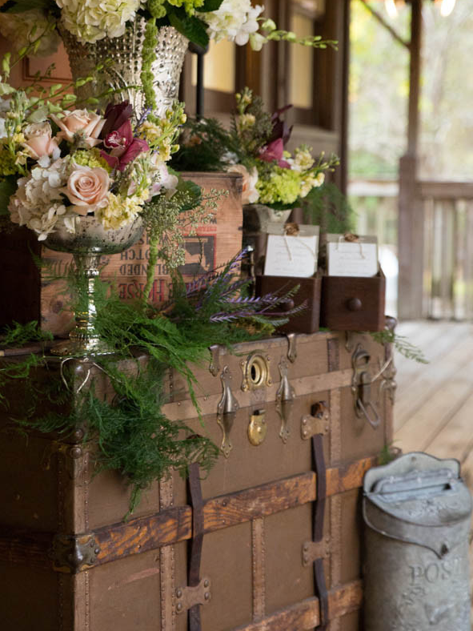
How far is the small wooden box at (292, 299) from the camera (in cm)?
235.0
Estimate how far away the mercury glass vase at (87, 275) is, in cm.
193.7
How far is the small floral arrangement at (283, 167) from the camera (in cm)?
258.8
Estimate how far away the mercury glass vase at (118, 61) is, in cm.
227.1
